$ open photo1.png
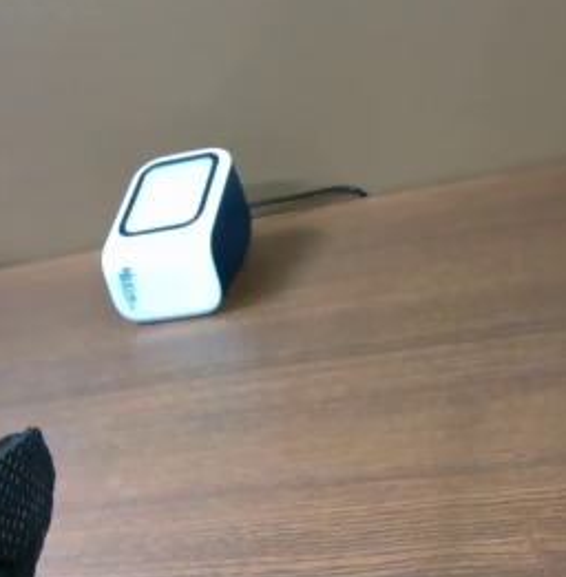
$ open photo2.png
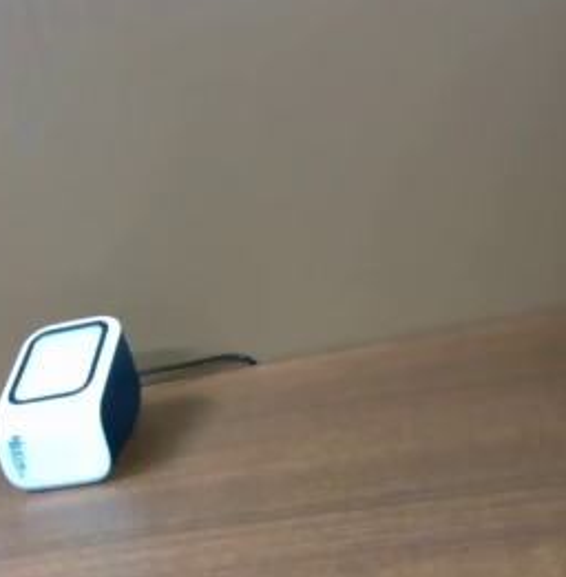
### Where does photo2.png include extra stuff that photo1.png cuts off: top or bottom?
top

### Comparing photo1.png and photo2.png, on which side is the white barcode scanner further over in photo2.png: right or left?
left

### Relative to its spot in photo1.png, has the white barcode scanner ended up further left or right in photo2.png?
left

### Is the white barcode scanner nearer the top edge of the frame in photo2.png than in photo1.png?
no

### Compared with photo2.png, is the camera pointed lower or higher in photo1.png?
lower

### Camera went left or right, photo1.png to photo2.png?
right

